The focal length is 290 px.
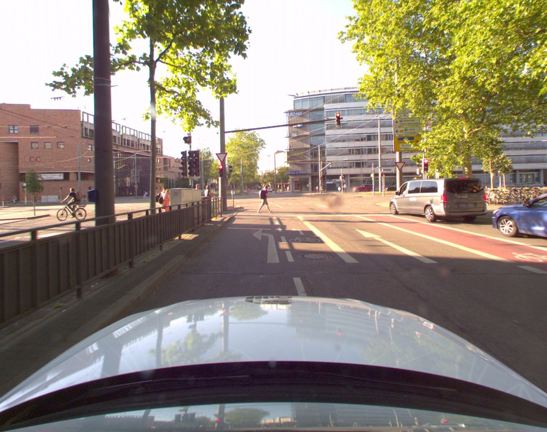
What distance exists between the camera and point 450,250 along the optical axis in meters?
7.03

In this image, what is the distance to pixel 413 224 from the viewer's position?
464 inches

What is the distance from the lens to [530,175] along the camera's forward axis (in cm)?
7308

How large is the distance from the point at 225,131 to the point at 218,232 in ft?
35.9

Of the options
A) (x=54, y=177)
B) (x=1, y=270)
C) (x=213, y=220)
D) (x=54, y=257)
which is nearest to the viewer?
(x=1, y=270)

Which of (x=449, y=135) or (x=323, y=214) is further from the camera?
(x=449, y=135)

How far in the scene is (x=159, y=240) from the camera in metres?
6.49

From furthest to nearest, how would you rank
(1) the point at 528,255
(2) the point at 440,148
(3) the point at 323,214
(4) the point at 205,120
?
(2) the point at 440,148 → (3) the point at 323,214 → (4) the point at 205,120 → (1) the point at 528,255

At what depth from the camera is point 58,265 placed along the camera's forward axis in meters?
3.35

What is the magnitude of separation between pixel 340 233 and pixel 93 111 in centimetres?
760

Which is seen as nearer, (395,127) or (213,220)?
(213,220)

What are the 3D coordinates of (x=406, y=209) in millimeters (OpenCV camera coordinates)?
(6646, -341, 14663)

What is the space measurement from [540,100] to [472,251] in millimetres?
20678

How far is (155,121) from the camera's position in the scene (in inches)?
299

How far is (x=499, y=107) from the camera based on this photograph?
23.7 m

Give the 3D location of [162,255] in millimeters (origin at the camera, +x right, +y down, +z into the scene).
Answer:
(-2377, 811, 6136)

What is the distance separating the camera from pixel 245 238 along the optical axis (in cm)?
873

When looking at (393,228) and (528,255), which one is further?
(393,228)

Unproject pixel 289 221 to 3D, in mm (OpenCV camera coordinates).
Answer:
(687, 207, 13148)

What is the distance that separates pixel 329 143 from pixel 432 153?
5088 centimetres

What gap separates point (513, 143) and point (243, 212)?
269 feet

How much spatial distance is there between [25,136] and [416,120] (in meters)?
75.4

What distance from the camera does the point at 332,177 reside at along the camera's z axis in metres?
74.3
